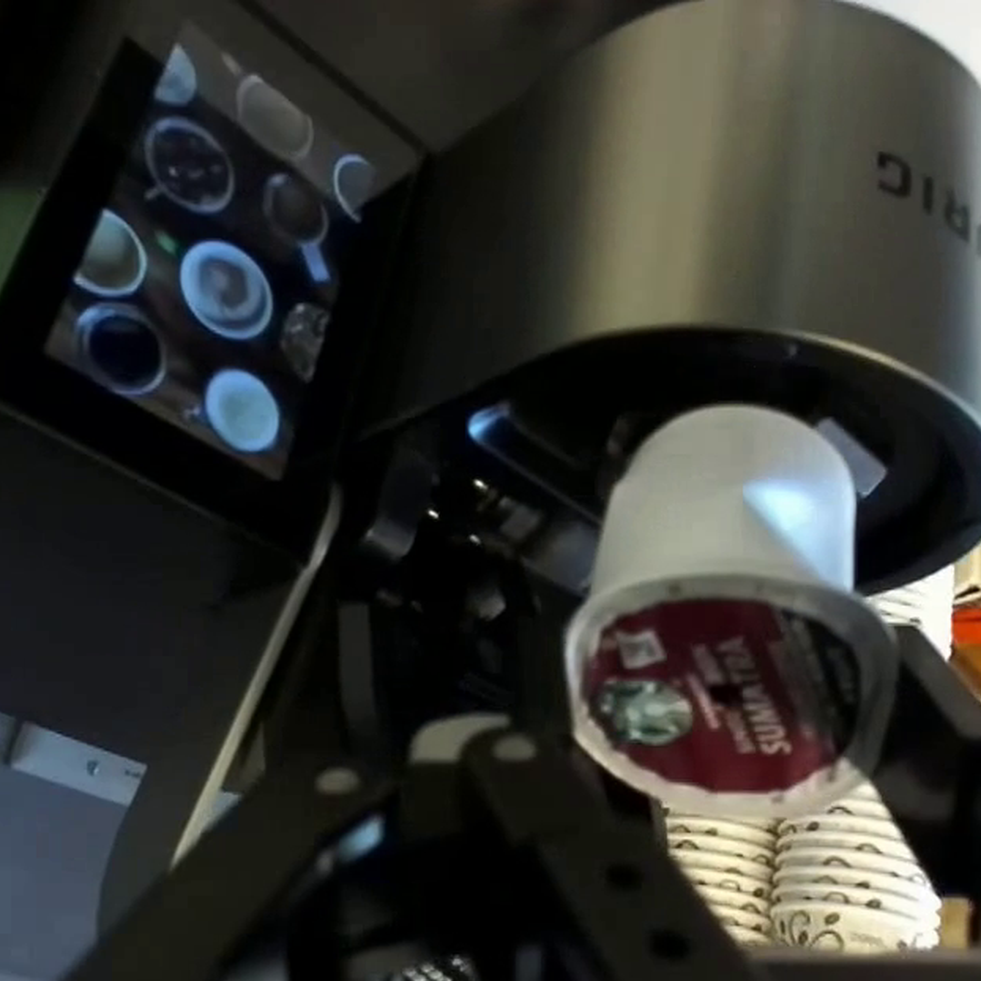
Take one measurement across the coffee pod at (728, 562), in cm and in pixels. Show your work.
Physical span ≈ 6.3 cm
Edge pixels: (728, 404), (728, 817)
Span in the image = 817 - 404 = 413 px
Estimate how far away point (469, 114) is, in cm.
33.2
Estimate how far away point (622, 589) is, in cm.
15.8
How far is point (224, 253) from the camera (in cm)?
25.5
